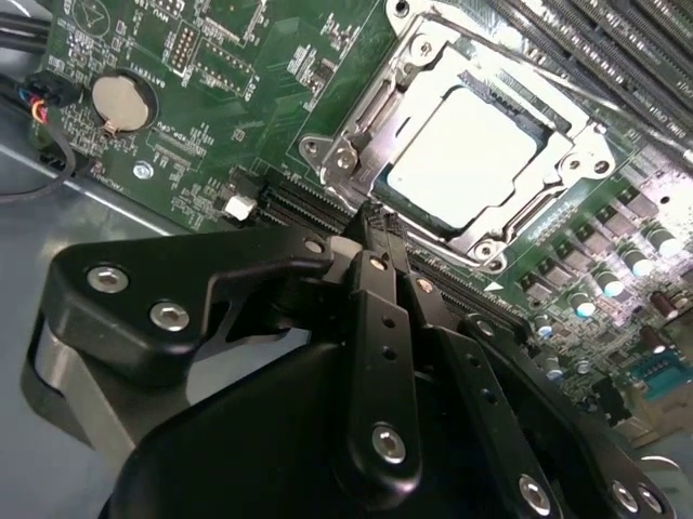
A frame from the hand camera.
Seen from the camera, the coin battery at [122, 100] lies at a depth of 0.15 m.
As the crow flies, pixel [258, 457] to the silver cpu cover at [368, 114] is 0.12 m.
Of the two, pixel [575, 127] and pixel [668, 342], the farther is pixel [668, 342].
